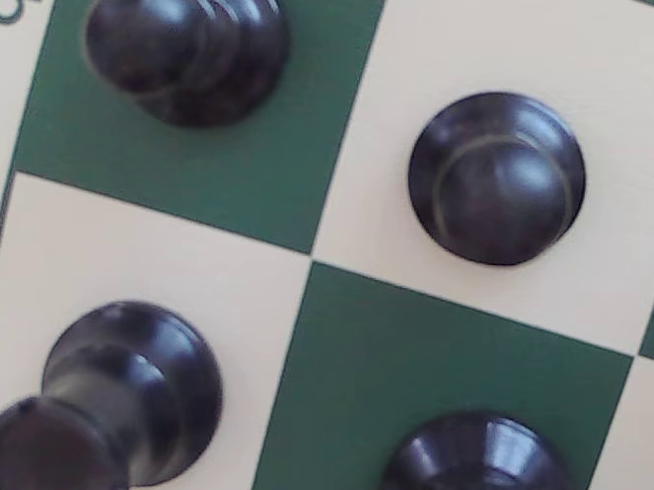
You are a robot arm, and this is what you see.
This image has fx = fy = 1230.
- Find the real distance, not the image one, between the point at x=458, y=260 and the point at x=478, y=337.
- 0.9 centimeters
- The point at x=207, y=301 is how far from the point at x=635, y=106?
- 5.0 centimeters
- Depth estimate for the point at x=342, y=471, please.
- 13.3 centimeters
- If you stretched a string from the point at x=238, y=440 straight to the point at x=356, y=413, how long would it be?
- 1.4 centimeters
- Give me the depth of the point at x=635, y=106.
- 12.4 centimeters
